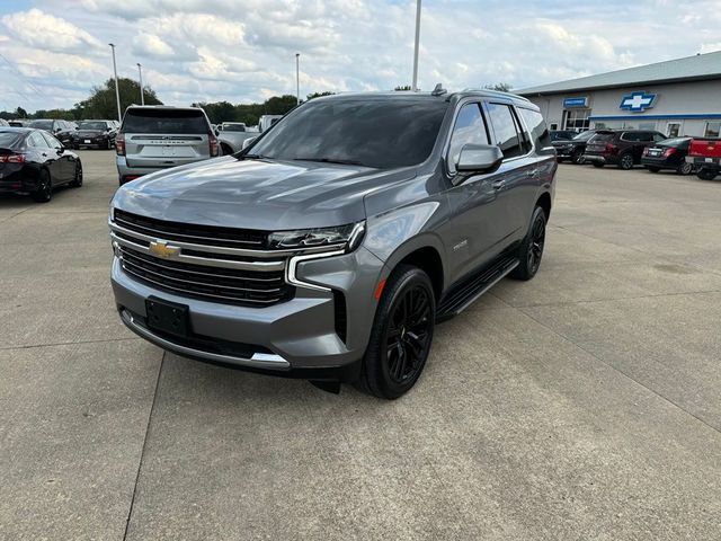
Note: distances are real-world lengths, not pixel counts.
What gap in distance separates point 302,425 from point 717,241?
8398 millimetres

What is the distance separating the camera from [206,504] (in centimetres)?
246

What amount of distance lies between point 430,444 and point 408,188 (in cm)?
149

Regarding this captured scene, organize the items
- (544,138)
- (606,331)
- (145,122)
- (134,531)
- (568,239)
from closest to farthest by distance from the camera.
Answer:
(134,531) → (606,331) → (544,138) → (568,239) → (145,122)

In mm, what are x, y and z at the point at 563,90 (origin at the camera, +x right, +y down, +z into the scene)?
(16920, -14951, 44250)

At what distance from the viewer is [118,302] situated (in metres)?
3.39

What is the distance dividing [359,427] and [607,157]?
2486cm

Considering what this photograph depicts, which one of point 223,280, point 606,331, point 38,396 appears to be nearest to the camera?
point 223,280

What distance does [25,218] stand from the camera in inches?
360

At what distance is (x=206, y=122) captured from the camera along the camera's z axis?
10.4 m

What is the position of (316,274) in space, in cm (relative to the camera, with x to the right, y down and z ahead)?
(-22, 2, 269)

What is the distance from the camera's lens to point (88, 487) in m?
2.55

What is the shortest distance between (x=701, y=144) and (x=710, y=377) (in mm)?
19360

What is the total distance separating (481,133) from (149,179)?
264 cm

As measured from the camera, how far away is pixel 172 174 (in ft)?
11.4

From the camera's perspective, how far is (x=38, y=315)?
15.3 ft

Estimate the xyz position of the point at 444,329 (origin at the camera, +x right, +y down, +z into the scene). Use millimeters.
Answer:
(729, 514, 4617)

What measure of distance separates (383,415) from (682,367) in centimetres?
240

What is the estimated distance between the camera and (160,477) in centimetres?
264

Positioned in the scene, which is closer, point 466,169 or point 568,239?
point 466,169

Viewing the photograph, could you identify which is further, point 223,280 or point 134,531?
point 223,280

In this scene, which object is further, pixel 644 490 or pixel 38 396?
pixel 38 396

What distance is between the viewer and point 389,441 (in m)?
2.99
